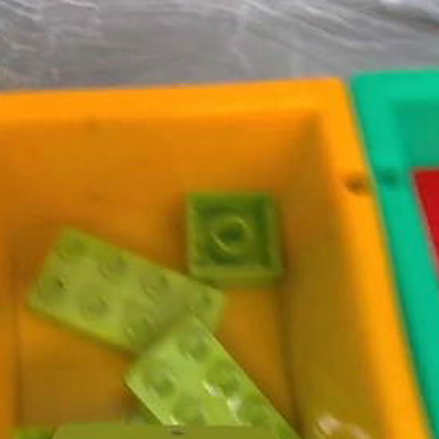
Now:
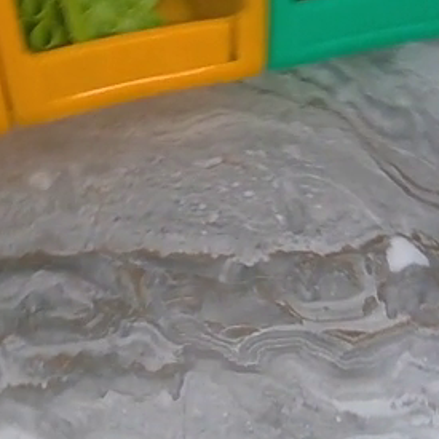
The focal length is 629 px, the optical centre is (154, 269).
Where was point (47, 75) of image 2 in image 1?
out of view
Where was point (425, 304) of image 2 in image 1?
out of view
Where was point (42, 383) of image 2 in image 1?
out of view
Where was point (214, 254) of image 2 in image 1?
out of view
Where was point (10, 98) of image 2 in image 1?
out of view
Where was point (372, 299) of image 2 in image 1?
out of view
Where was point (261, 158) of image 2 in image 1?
out of view
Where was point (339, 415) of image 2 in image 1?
out of view
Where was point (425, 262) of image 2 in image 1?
out of view
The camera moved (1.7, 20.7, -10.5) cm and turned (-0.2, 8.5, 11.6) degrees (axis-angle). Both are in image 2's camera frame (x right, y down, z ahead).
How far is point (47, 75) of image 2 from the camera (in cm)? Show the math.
Match in image 1: out of view, so can't triangulate
Depth ≈ 26.0 cm
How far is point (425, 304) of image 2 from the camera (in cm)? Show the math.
Match in image 1: out of view, so can't triangulate
Depth ≈ 30.0 cm
